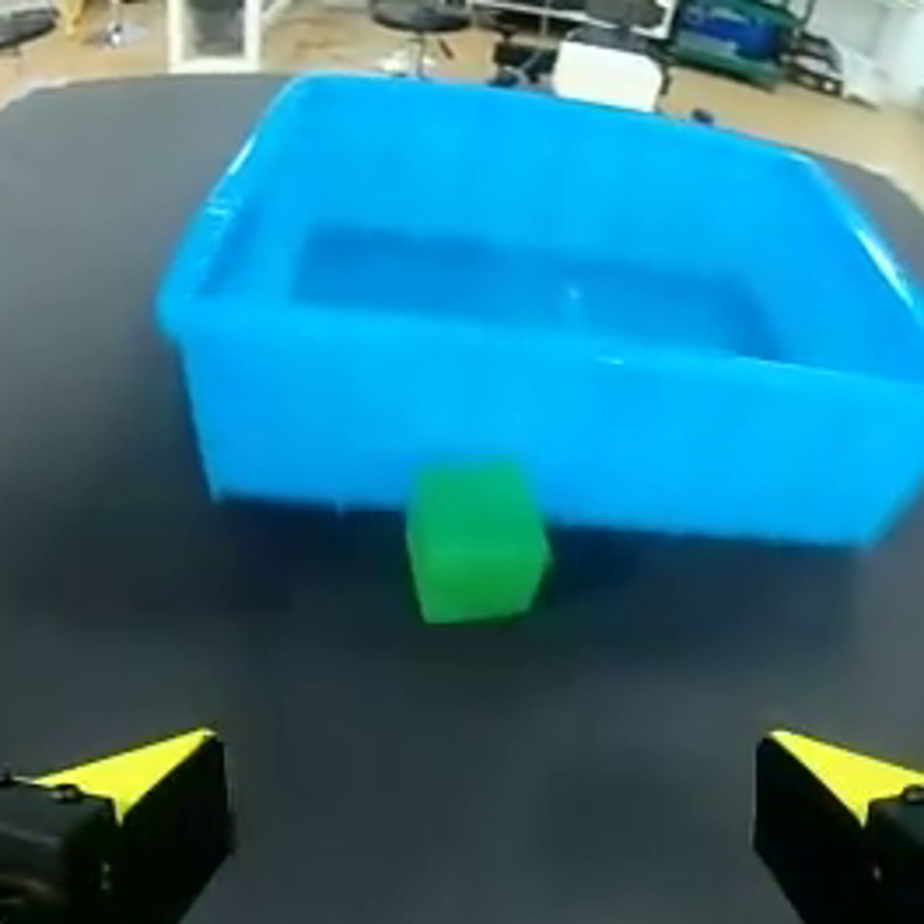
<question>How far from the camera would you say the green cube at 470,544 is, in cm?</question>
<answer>17.9 centimetres</answer>
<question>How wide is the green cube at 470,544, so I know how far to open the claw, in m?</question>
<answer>0.035 metres</answer>
